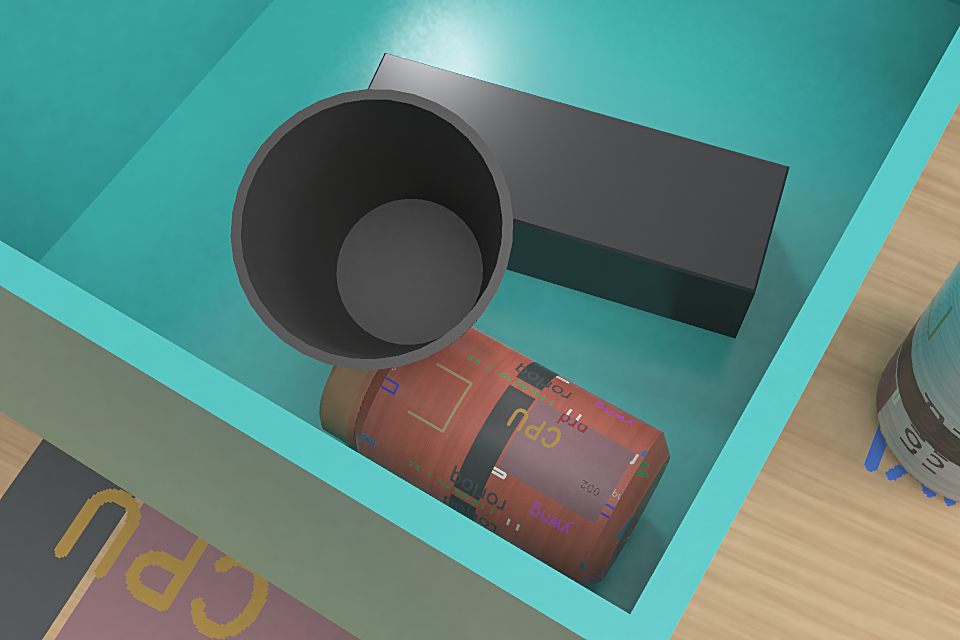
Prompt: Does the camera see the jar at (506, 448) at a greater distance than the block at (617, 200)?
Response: No.

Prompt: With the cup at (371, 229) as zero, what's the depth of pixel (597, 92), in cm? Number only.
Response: 12.7

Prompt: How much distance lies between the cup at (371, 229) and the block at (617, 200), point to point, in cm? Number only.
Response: 10.7

